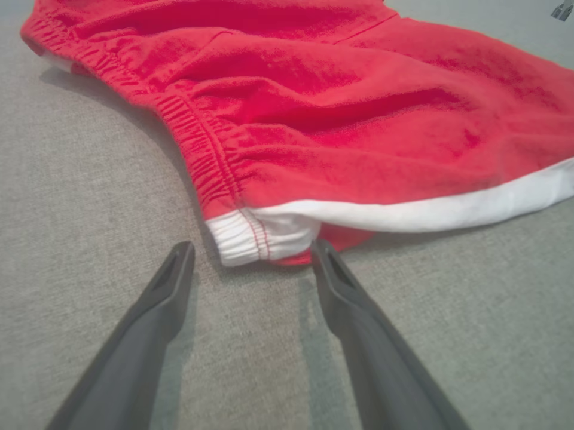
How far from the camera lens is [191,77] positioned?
0.148m

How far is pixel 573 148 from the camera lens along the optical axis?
0.597 feet

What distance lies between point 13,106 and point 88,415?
17.8 cm

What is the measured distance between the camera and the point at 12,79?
15.9 cm

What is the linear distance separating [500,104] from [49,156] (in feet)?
0.855

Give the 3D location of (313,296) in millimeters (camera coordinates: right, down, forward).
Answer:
(10, 33, 118)

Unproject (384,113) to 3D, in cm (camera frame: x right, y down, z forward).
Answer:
(5.3, -5.6, 16.9)

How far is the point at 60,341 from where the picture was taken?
0.299 ft

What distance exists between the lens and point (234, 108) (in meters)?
0.141

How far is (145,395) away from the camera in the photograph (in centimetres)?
6.0

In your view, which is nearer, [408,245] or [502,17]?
[408,245]

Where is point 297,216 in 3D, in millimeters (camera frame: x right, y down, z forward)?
(3, 1, 106)

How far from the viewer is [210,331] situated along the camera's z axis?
0.104 meters

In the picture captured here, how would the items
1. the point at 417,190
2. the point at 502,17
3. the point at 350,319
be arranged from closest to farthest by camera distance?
the point at 350,319 → the point at 417,190 → the point at 502,17

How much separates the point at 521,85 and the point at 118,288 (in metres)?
0.274

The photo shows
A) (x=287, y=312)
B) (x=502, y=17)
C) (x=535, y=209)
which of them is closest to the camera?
(x=287, y=312)

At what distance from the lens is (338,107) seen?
0.157 meters

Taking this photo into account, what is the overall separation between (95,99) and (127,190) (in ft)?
0.236

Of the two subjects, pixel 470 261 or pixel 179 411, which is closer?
pixel 179 411

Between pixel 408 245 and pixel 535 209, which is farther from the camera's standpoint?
pixel 535 209

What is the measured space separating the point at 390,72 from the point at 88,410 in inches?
7.76

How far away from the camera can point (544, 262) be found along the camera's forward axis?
0.150 meters

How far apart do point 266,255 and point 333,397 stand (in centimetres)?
5.4
